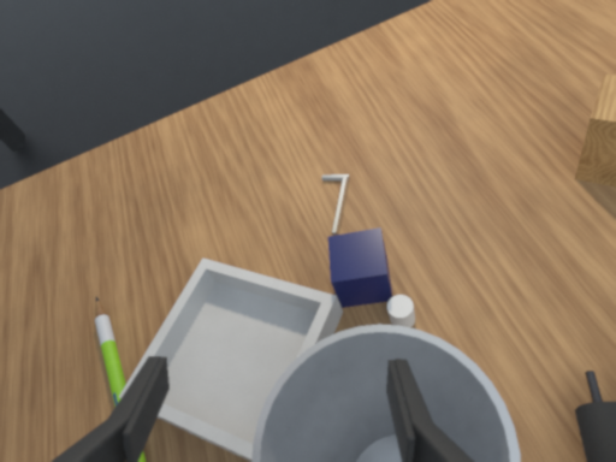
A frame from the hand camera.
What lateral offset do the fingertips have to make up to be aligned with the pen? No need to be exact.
The lateral offset of the pen from the gripper fingertips is 11 cm to the left.
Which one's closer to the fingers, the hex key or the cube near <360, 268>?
Comparing the hex key with the cube near <360, 268>, the fingertips are nearer to the cube.
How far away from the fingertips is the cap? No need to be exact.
The cap is located 13 cm from the end effector's fingertips.
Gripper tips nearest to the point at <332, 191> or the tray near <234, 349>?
Relative to the fingertips, the closer of the point at <332, 191> and the tray is the tray.
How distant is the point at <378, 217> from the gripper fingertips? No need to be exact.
From the end effector fingertips to the point at <378, 217> it is 19 cm.
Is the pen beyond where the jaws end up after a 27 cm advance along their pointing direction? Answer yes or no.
No.
